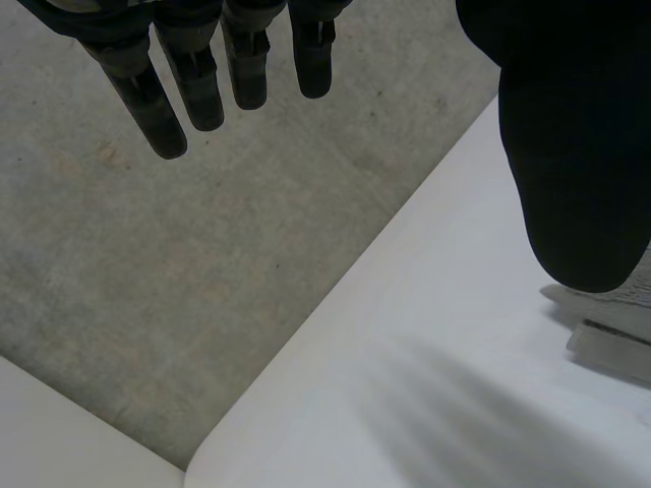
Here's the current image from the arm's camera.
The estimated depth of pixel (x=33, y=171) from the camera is 566mm.
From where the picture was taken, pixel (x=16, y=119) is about 556mm away.
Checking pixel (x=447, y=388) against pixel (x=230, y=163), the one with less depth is pixel (x=447, y=388).
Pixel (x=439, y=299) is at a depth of 422mm.
